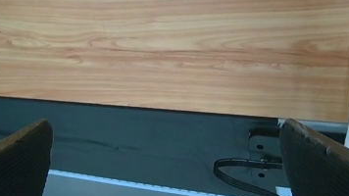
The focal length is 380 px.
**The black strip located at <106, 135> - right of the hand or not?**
no

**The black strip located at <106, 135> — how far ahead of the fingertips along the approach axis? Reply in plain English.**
Close to 136 mm.

